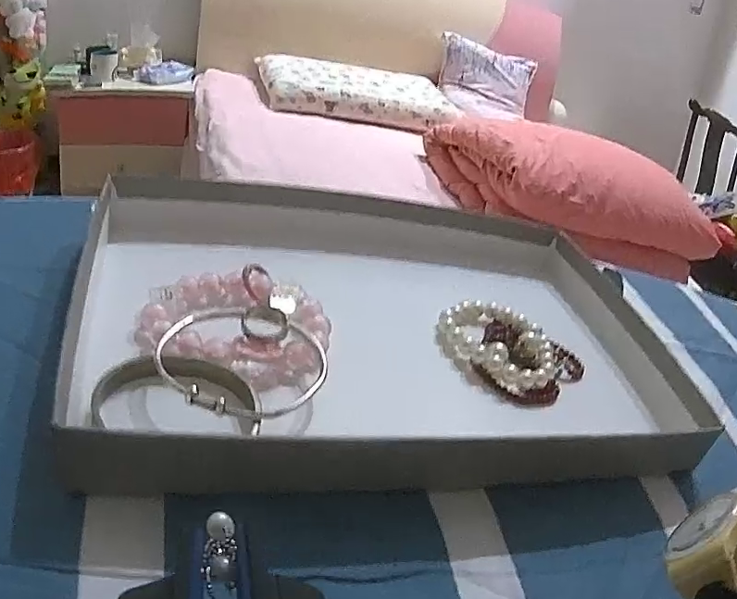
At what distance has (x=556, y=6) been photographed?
221.3 centimetres

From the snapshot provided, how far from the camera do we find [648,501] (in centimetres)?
25.3

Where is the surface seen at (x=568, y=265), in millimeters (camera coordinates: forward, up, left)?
(413, 30, -153)

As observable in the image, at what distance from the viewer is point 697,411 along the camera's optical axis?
0.944 ft

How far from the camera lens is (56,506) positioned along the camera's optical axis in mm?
162

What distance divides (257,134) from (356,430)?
4.470 ft

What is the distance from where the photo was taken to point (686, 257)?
1.363 metres

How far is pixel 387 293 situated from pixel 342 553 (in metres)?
0.179

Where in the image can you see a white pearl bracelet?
[484,343]

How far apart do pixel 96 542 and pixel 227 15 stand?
2066 mm

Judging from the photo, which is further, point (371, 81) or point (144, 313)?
point (371, 81)

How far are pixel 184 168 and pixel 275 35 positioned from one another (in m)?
0.655

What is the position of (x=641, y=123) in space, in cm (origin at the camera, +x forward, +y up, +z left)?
(263.9, 94.8, -146.2)

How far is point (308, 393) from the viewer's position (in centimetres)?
24.3

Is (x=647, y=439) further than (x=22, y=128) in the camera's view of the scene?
No

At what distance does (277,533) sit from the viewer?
0.183 metres

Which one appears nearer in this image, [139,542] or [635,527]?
[139,542]

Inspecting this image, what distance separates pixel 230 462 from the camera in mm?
176

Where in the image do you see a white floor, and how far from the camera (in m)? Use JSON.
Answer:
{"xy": [388, 375], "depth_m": 0.272}
